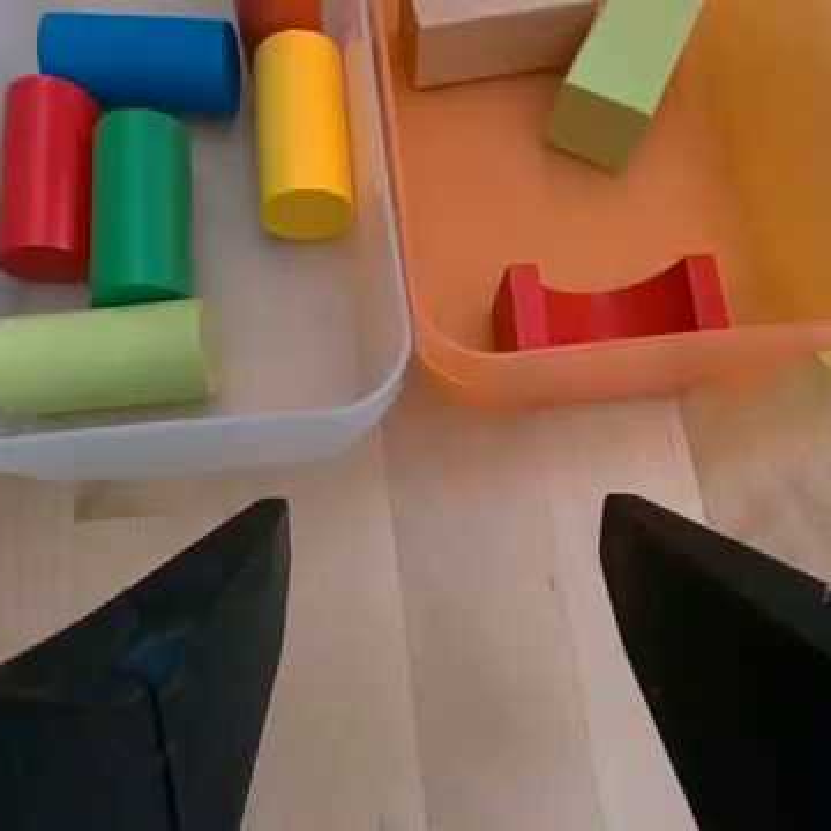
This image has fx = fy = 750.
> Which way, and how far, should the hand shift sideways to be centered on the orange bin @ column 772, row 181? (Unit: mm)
Right by 116 mm.
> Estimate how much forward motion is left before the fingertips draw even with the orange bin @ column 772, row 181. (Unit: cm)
14.8 cm.
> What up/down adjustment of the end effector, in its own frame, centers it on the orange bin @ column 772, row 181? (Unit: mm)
Up by 43 mm.
